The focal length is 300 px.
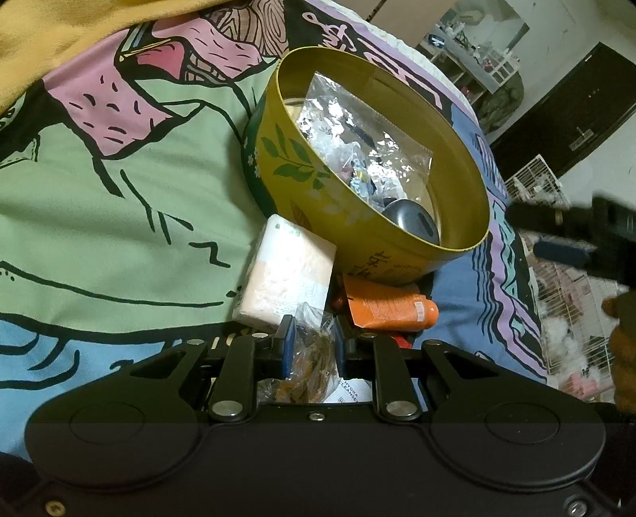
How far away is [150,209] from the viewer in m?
0.17

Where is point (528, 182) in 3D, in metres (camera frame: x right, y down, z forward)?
(1.489, -0.471, 1.644)

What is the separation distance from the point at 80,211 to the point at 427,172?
36.8 cm

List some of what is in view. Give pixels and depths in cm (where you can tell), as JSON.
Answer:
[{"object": "pale tissue pack", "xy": [288, 275], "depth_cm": 19.3}, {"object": "dark round case", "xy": [412, 221], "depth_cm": 24.0}, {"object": "clear plastic bag", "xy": [358, 159]}, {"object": "small clear snack packet", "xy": [314, 350]}, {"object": "round yellow tin", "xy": [457, 247]}, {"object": "orange tube", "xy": [392, 308], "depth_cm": 23.9}]

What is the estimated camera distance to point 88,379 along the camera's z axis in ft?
0.40

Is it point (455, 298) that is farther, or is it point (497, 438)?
point (455, 298)

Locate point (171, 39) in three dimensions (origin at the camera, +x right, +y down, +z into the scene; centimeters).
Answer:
(-18.5, -26.8, 27.2)

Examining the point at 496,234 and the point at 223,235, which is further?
the point at 496,234

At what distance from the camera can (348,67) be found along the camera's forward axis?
331mm

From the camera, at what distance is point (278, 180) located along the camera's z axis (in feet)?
0.74

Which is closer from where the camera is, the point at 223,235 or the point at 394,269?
the point at 223,235

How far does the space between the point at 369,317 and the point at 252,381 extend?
0.17 meters

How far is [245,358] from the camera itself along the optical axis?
82 mm

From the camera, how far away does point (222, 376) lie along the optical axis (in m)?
0.07

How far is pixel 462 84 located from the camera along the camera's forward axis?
2.22 meters

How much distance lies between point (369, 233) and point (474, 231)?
16.4 centimetres

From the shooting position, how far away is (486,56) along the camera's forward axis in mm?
2006

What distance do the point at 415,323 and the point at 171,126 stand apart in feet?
0.92
